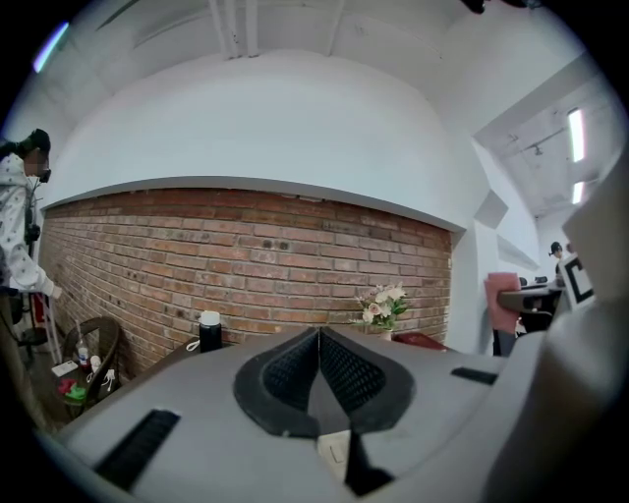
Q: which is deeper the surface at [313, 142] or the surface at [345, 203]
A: surface at [345, 203]
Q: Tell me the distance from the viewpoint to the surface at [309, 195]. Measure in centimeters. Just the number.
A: 61.3
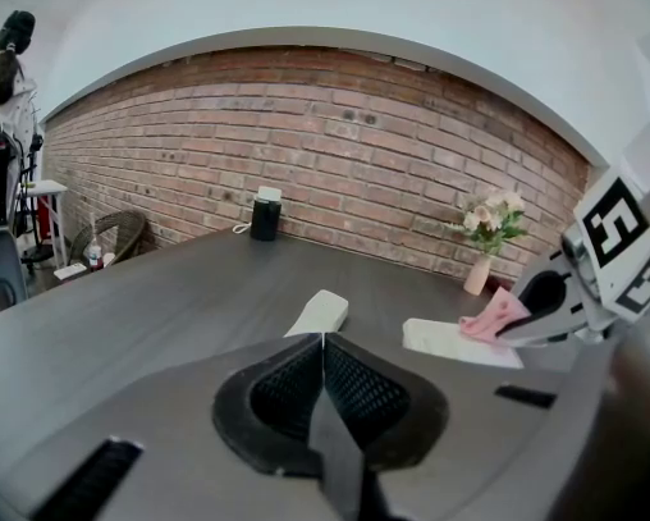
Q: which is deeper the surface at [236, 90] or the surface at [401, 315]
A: surface at [236, 90]
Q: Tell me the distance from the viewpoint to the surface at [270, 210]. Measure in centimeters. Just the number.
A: 51.8
